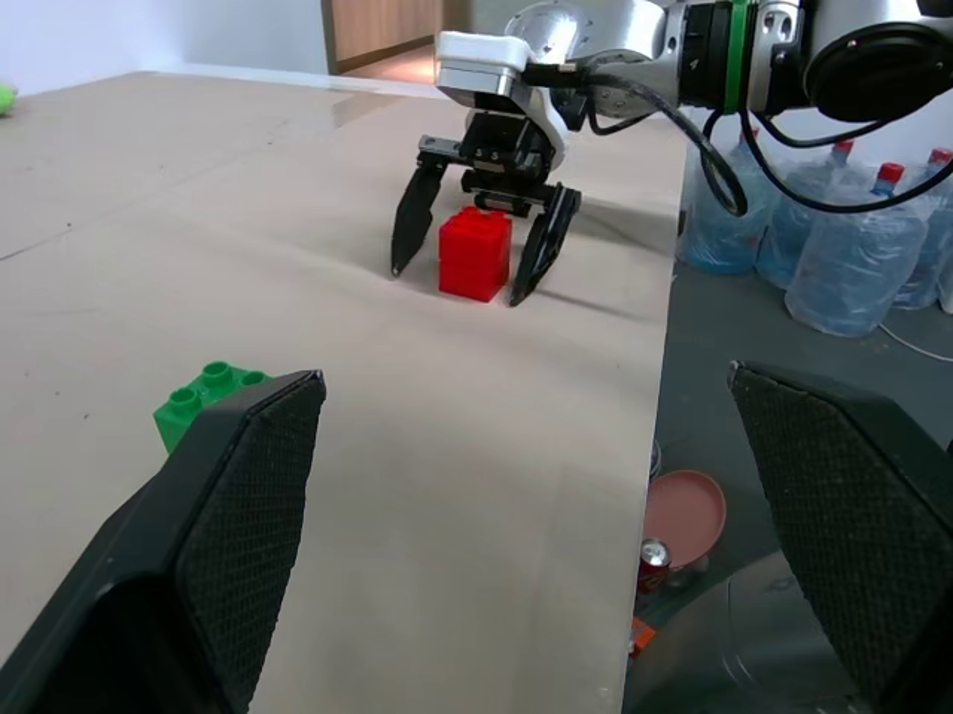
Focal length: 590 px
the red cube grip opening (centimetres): 4
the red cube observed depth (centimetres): 30
